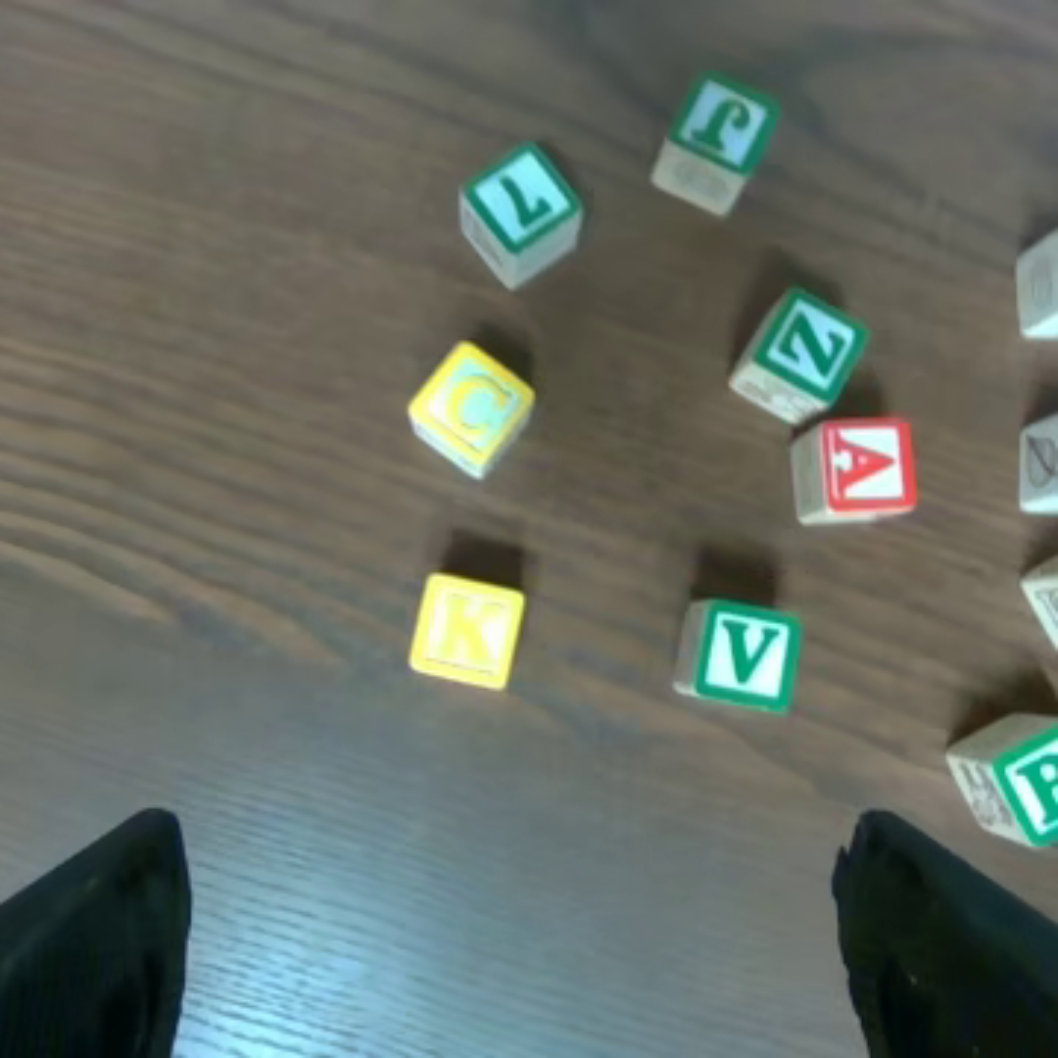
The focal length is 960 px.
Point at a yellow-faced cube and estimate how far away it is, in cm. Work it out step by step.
Pixel: (471, 618)
Opposite edges: (417, 620), (515, 642)
Span in the image = sqrt((515 - 417)^2 + (642 - 620)^2) = 100 px
True span: about 3.0 cm
Depth = focal length * true span / span in the image = 960 * 3.0 / 100 = 28.8 cm
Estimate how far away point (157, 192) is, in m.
0.338
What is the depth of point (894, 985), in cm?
8.3
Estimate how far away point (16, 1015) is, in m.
0.064
